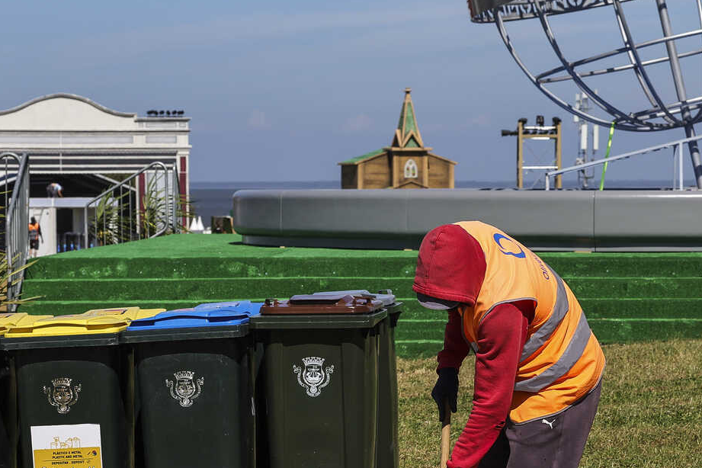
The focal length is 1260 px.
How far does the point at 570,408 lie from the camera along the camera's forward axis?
4.41m

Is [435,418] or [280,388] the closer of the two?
[280,388]

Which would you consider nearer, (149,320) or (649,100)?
(149,320)

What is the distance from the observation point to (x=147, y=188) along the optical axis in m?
23.1

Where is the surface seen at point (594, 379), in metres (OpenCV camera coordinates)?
(0.87, 0.52, 4.47)

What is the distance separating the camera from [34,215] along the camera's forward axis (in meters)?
29.1

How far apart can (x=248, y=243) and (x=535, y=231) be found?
13.7ft

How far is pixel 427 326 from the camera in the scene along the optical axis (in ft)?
42.4

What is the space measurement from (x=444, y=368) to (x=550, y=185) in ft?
52.2

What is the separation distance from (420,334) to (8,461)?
6.64 metres

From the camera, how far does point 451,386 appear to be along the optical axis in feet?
15.7

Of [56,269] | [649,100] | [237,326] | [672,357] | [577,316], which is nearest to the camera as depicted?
[577,316]

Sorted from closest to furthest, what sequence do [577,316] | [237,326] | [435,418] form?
[577,316], [237,326], [435,418]

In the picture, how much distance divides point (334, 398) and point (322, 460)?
36 centimetres

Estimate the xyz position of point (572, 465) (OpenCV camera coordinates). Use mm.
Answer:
(787, 823, 4454)

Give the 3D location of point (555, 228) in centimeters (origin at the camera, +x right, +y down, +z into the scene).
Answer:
(227, -6, 1398)

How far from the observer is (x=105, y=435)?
6633 mm

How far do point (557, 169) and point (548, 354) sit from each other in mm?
11399

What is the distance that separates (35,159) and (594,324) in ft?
133

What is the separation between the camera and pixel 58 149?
5059cm

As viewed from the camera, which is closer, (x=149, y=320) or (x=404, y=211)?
(x=149, y=320)

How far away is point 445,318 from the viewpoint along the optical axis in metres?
12.8

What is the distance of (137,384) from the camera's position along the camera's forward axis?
669cm
